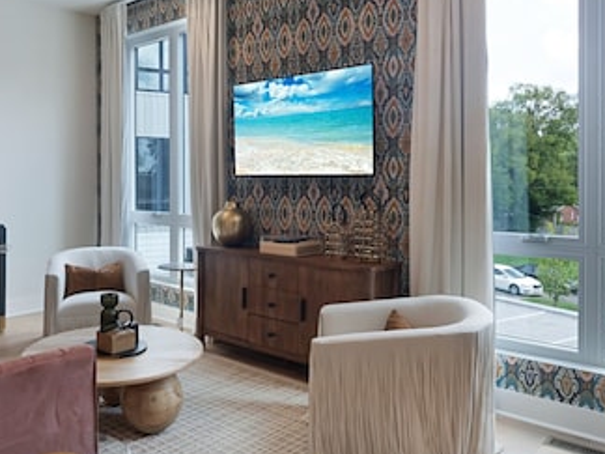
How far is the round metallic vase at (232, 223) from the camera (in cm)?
413.3
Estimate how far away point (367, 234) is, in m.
3.56
